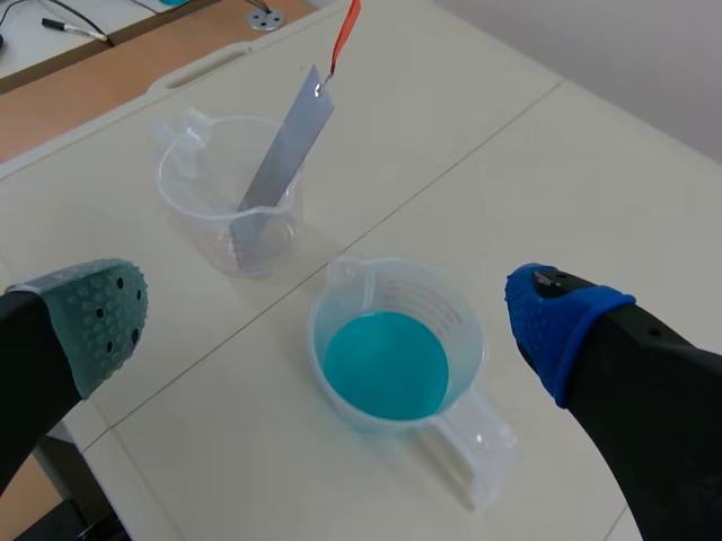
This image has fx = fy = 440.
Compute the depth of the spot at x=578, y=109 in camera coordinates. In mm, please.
456 mm

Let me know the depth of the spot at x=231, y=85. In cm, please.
45.0 cm

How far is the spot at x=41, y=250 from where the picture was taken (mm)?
347 mm

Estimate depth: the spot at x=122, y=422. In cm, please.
28.8 cm

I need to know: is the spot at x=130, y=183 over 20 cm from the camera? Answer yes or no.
yes

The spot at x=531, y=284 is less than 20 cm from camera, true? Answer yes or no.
yes

